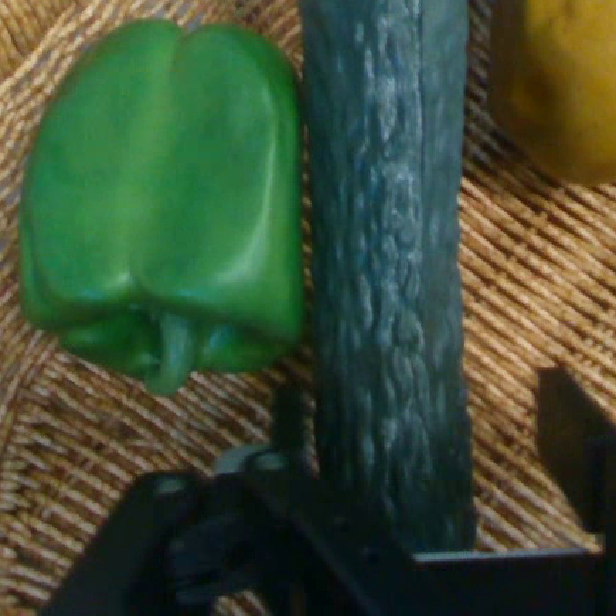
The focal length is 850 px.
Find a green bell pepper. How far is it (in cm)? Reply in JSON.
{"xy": [169, 206], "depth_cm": 18.7}
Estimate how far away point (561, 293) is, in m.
0.234
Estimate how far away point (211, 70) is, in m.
0.197
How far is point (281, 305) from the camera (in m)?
0.192
